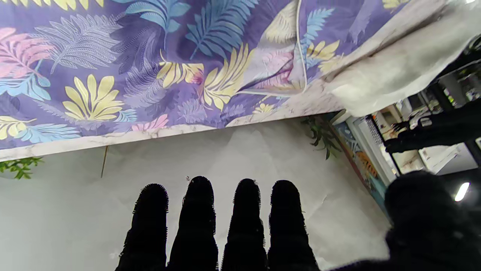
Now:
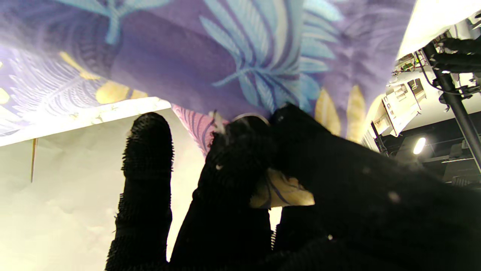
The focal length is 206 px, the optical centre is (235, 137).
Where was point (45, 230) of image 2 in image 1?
[106, 213]
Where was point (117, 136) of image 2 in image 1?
[162, 150]
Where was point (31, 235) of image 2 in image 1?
[97, 215]
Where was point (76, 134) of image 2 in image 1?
[134, 146]
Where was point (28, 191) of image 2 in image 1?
[98, 183]
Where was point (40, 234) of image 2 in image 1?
[102, 216]
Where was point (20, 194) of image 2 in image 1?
[93, 184]
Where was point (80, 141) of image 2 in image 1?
[137, 151]
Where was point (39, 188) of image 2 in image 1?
[106, 182]
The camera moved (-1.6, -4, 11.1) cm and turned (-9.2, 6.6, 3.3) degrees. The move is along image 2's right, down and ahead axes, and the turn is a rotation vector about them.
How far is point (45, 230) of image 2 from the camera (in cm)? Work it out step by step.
In image 1: (106, 213)
Lens distortion: small
With the camera's turn undone = (106, 213) rotated by (9.2, -6.6, -3.3) degrees = (82, 190)
Disparity in y = 190 - 230 = -40 px
Pixels from centre = 190 - 137 = 53 px
Depth = (focal length * move down - pixels from centre * move ahead) / disparity = (206 * (-4) - 53 * 11.1) / (-40) = (-824 - 588.3) / (-40) = -1412.3 / (-40) = 35.3 cm
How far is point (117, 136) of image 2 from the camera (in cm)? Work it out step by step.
In image 1: (162, 150)
Lens distortion: small
With the camera's turn undone = (162, 150) rotated by (9.2, -6.6, -3.3) degrees = (134, 122)
Disparity in x = 134 - 117 = 17 px
Pixels from centre = 134 - 235 = -101 px
Depth = (focal length * move right - pixels from centre * move ahead) / disparity = (206 * (-1.6) - (-101) * 11.1) / 17 = (-329.6 - (-1121.1)) / 17 = 791.5 / 17 = 46.6 cm
